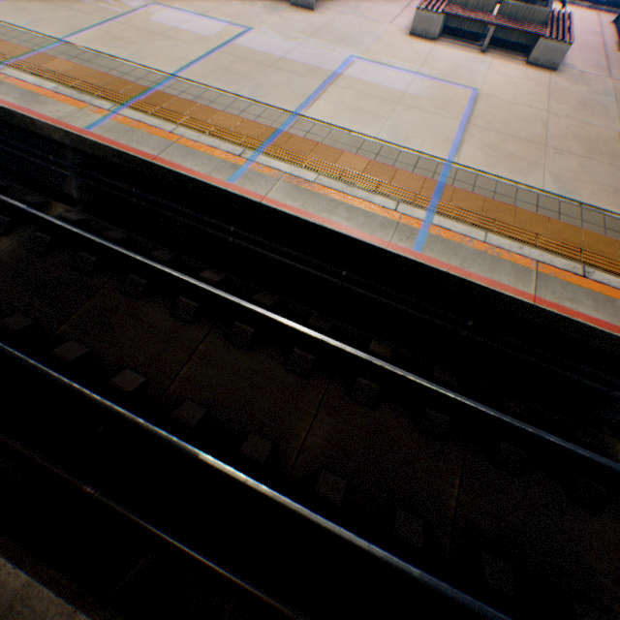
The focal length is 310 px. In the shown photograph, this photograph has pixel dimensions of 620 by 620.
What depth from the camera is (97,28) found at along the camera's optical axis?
24.5ft

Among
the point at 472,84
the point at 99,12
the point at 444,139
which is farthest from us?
the point at 99,12

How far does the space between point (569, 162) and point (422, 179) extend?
3046 mm

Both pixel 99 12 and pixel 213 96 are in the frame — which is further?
pixel 99 12

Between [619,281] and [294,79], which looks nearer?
[619,281]

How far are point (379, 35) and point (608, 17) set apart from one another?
9423 mm

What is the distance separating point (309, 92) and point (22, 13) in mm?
7680

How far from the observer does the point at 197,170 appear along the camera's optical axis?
4.98 metres

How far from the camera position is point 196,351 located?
15.3 ft

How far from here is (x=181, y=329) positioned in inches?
190

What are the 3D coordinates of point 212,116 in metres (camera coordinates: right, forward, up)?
(-1.82, 5.80, 3.62)

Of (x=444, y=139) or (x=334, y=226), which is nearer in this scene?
(x=334, y=226)

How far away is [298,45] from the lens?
780cm

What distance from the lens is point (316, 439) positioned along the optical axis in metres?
4.11

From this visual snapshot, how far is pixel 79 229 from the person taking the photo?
527 cm

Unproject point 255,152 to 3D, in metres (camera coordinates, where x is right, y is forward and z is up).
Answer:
(-0.94, 5.31, 2.70)

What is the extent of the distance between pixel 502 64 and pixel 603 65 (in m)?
3.10

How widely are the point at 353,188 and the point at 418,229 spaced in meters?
1.25

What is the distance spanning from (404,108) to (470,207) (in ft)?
10.0

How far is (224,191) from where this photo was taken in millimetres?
4812

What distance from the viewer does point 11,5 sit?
7.86 metres

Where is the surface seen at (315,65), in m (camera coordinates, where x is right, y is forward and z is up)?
(0.12, 7.24, 5.71)

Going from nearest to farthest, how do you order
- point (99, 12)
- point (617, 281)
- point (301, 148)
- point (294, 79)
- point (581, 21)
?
point (617, 281), point (301, 148), point (294, 79), point (99, 12), point (581, 21)
